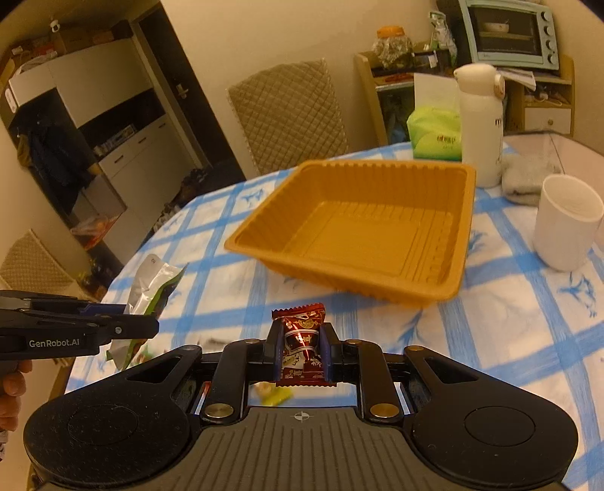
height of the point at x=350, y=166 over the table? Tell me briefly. It's 6.0 centimetres up.
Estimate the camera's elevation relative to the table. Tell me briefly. It's 24.8 centimetres up.
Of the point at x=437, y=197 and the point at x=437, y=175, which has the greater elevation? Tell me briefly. It's the point at x=437, y=175.
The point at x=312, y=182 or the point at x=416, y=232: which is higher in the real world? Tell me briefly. The point at x=312, y=182 is higher.
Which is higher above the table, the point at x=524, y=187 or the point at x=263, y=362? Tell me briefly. The point at x=263, y=362 is higher.
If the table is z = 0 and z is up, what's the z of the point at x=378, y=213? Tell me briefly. Its height is 0.0 centimetres.
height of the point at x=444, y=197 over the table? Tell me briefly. It's 2.5 centimetres up.
